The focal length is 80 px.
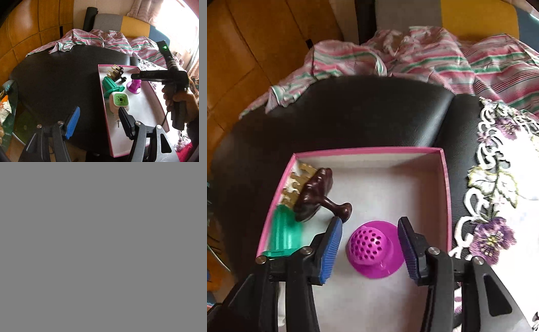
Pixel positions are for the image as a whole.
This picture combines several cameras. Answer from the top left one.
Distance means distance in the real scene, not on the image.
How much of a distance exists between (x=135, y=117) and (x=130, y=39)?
861 mm

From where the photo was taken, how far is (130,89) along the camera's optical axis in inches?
10.02

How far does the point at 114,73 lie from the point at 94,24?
99.1 centimetres

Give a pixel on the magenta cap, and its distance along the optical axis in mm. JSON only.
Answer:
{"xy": [134, 86], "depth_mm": 244}

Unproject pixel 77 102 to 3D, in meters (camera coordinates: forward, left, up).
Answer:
(0.220, 0.064, -0.045)

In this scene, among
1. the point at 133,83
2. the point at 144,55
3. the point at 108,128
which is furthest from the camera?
the point at 144,55

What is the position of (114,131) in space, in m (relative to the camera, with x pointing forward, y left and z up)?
(0.164, -0.039, -0.111)

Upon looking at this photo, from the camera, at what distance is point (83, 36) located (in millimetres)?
577

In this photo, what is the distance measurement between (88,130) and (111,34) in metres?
0.89

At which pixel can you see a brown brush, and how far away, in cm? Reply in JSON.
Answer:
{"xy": [118, 72], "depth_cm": 23.7}

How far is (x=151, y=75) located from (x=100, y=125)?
0.17m

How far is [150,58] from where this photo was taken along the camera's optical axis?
569mm

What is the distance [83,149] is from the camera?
13.4cm

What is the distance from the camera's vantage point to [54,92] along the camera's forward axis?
234 mm

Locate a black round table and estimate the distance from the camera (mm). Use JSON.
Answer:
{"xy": [55, 81], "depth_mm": 267}

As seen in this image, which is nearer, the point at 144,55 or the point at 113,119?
the point at 113,119

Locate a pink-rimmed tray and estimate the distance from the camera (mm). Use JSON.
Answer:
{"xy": [101, 87], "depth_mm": 217}

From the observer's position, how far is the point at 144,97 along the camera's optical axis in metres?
0.24

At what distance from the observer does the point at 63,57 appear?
0.38 metres

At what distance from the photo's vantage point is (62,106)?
205 millimetres

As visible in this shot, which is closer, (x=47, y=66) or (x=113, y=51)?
(x=47, y=66)
